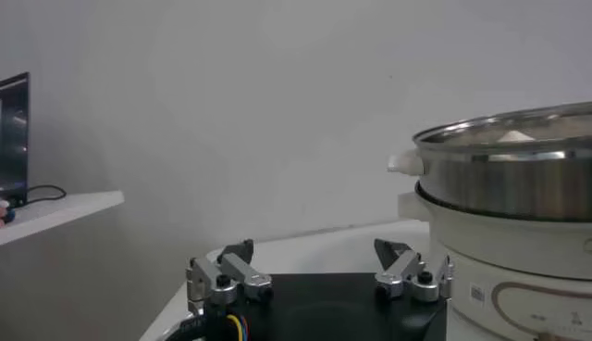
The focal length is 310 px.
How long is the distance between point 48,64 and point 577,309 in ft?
3.269

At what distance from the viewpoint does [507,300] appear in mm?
300

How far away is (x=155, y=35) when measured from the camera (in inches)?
26.22

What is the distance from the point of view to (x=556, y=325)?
10.95 inches

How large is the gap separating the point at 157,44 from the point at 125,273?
58.2 cm

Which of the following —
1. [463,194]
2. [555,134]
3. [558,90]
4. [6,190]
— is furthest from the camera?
[558,90]

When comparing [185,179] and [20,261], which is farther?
[20,261]

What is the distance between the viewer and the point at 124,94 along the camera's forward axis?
69.9 centimetres

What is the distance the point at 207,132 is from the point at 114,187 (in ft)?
0.916

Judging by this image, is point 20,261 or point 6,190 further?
point 20,261

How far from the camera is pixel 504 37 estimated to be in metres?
0.616

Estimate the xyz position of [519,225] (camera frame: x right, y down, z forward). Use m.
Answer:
(0.205, 0.046, 0.278)

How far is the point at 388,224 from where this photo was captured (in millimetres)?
695

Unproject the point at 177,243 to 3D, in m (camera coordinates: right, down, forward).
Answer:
(-0.301, 0.171, 0.770)

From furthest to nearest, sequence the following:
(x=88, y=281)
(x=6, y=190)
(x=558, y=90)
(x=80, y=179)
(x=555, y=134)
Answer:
(x=88, y=281), (x=80, y=179), (x=558, y=90), (x=6, y=190), (x=555, y=134)

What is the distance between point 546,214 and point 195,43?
0.675 m

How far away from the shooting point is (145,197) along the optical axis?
2.455 feet

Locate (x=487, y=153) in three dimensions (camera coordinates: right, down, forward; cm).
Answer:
(18.1, -2.1, 28.7)

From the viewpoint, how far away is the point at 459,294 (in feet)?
1.146

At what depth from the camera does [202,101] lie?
0.689 meters

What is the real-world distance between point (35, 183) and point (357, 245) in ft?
2.611

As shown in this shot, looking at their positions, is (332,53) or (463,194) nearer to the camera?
(463,194)

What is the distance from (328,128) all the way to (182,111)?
0.336m
